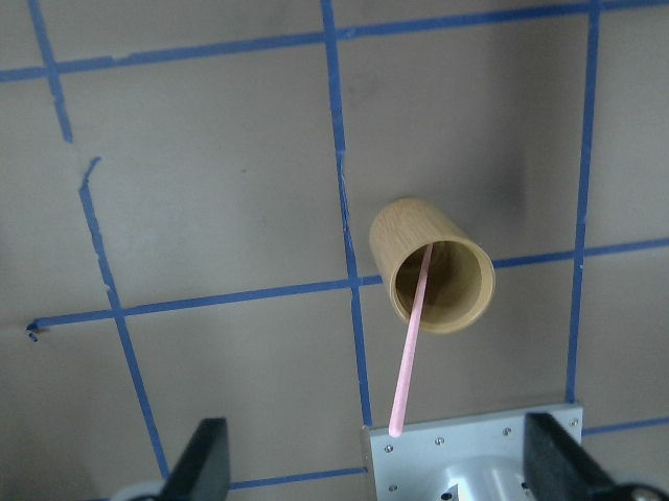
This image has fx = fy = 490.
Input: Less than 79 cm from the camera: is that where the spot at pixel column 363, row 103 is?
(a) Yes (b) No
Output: a
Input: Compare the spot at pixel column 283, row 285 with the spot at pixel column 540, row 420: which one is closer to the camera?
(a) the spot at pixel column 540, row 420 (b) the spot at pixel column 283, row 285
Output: a
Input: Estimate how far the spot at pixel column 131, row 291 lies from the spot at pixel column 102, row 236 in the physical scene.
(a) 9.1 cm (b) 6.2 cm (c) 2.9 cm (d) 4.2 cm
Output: b
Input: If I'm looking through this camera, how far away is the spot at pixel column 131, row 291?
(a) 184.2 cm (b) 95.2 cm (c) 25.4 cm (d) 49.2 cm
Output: d
